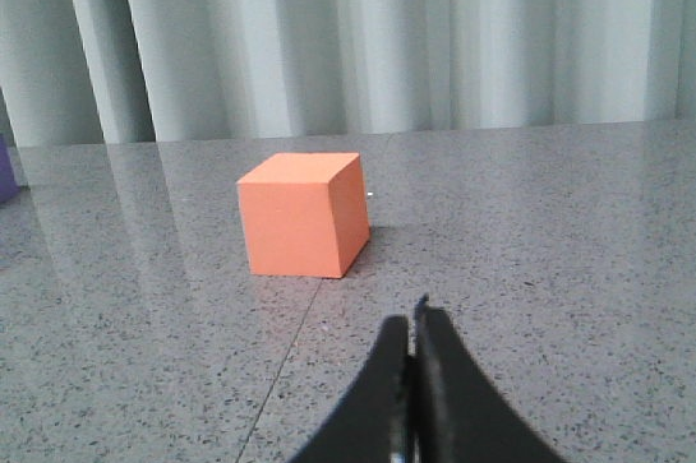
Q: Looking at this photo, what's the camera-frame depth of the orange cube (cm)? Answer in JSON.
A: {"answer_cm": 37.5}
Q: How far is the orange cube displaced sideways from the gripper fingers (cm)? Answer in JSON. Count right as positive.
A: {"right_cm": -6.4}
